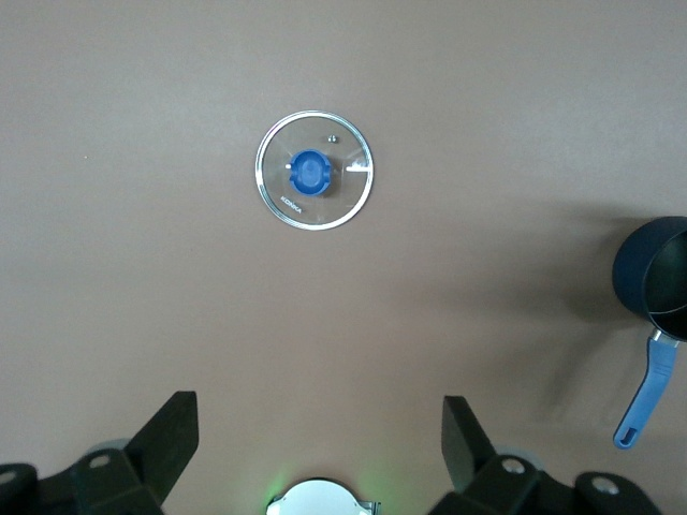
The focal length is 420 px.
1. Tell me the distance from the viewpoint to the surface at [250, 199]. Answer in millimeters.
Maybe 629 mm.
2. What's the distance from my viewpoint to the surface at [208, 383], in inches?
Its depth is about 27.6 in.
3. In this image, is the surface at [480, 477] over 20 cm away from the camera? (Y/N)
N.
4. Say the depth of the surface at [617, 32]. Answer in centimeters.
About 55.8 cm.
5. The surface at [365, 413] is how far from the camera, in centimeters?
Estimated at 70.1 cm.
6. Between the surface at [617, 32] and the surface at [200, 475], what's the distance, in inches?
Straight line: 37.7 in.
